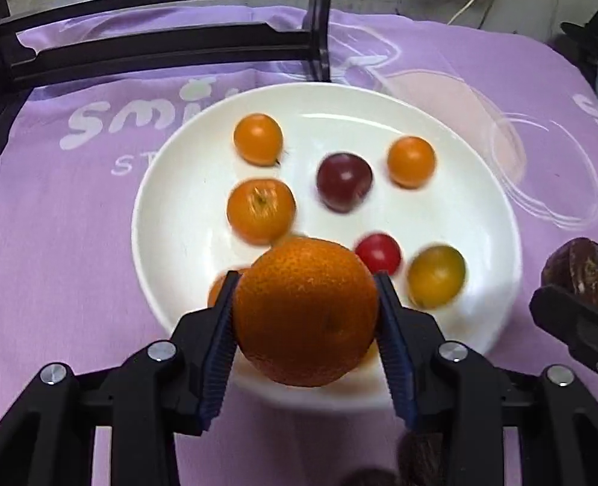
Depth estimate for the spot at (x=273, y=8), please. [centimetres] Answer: Roughly 43.1 centimetres
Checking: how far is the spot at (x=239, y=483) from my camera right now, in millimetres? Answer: Roughly 166 millimetres
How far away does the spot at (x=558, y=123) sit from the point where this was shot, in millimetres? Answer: Roughly 337 millimetres
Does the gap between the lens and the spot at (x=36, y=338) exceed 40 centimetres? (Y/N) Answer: N
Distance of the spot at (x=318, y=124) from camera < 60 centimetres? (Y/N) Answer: Y
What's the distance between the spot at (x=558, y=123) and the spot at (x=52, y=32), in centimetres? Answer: Roughly 65.9 centimetres
